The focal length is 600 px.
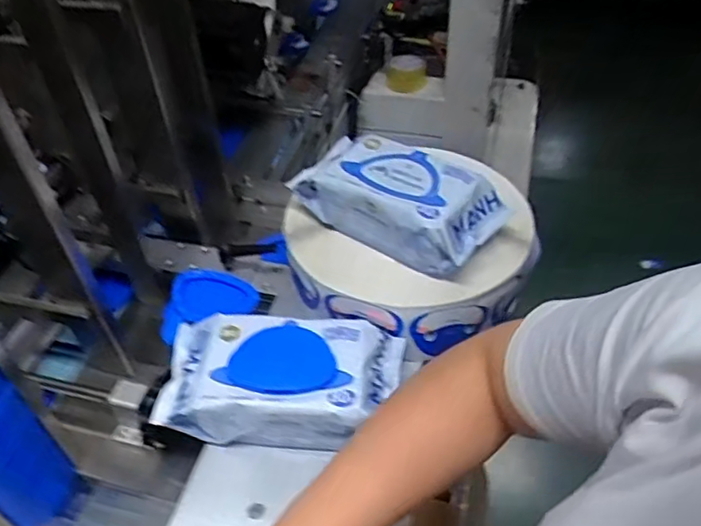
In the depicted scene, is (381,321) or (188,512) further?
(381,321)

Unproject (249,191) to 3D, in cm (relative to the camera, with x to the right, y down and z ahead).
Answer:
(-14.8, -10.5, 87.6)

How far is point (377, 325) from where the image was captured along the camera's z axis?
1.946 feet

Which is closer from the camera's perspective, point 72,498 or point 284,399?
point 284,399

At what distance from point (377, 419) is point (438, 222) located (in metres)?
0.206

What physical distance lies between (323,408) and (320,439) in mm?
43

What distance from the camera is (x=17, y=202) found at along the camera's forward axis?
507mm

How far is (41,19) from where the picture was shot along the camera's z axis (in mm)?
486

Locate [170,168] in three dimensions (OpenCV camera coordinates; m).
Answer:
(-0.237, -0.124, 0.784)

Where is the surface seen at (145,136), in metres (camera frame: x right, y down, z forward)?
(-0.255, -0.158, 0.741)

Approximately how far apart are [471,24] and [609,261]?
42.61 inches

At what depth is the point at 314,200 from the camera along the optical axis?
65.0 cm

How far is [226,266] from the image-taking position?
715 mm

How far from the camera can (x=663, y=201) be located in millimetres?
1873

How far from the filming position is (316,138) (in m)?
1.089

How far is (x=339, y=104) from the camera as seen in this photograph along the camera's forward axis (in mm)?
1226

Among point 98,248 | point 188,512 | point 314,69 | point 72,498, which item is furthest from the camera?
point 314,69

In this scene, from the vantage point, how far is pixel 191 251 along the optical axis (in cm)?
75.5

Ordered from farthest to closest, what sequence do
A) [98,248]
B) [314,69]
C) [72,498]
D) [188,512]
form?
[314,69], [98,248], [72,498], [188,512]

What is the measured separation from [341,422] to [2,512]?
1.002ft

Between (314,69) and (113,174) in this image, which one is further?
(314,69)

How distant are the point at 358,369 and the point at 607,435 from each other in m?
0.264
